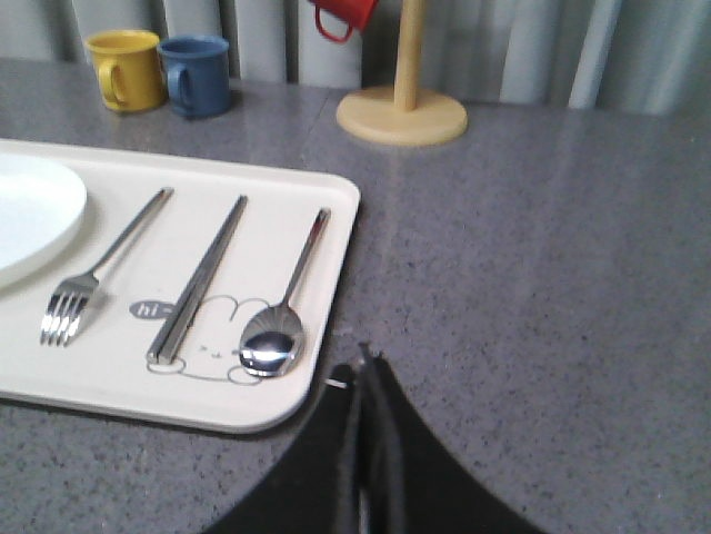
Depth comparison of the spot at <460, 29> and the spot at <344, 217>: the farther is the spot at <460, 29>.
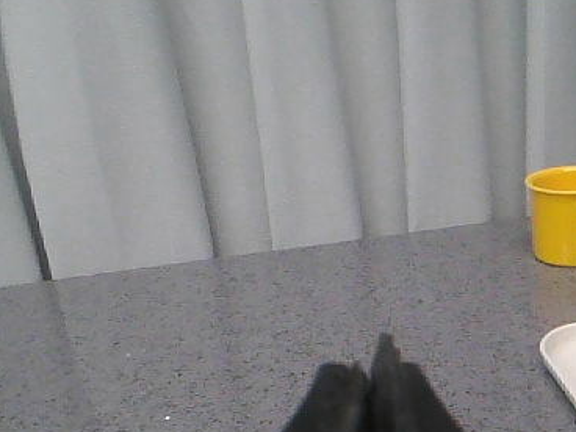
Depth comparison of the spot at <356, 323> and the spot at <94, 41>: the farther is the spot at <94, 41>.
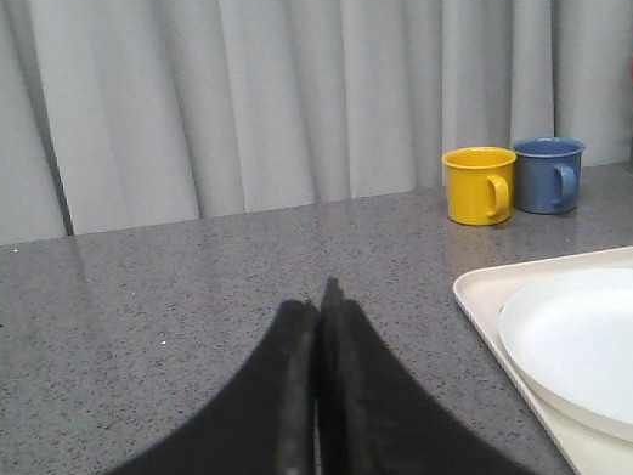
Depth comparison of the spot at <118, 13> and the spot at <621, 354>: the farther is the spot at <118, 13>.
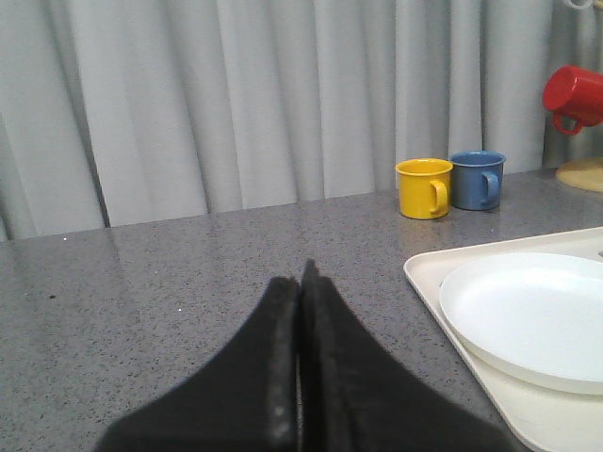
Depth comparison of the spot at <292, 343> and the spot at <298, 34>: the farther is the spot at <298, 34>.
